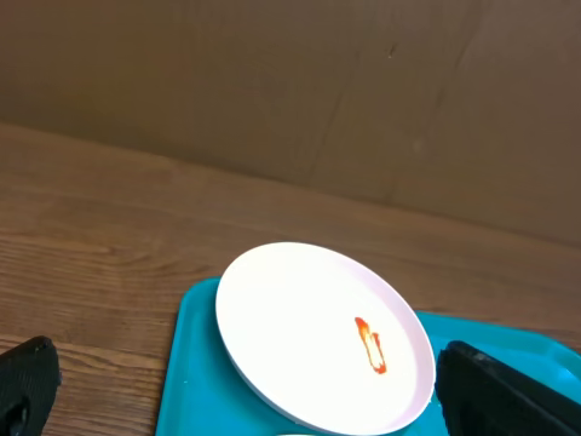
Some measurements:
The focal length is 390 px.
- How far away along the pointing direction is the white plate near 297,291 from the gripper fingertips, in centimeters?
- 23.4 cm
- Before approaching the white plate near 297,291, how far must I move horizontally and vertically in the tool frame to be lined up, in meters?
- right by 0.046 m and down by 0.153 m
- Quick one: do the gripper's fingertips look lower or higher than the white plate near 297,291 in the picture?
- lower
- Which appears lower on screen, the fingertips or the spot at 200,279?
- the fingertips
